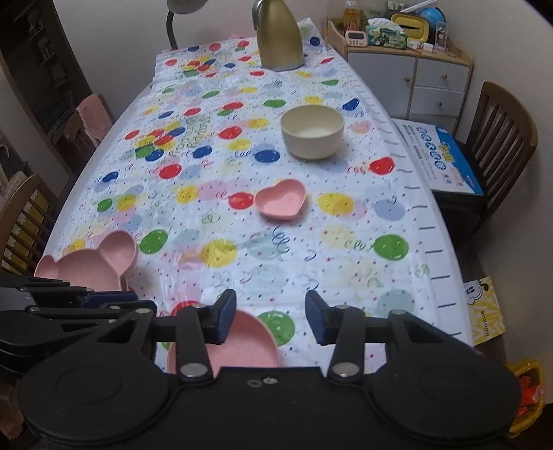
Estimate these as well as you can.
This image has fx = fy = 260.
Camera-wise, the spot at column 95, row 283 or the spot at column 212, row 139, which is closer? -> The spot at column 95, row 283.
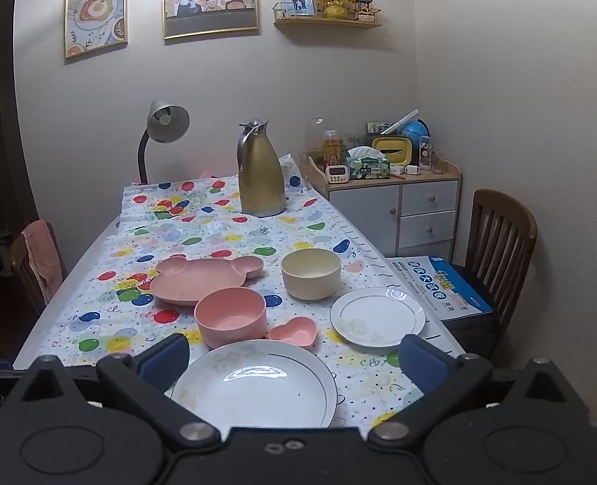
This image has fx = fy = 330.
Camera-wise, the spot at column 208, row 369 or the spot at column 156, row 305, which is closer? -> The spot at column 208, row 369.
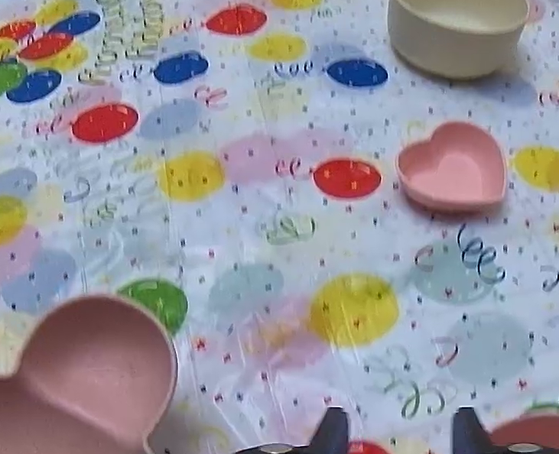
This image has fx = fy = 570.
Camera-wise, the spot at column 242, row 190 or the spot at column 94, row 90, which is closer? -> The spot at column 242, row 190.
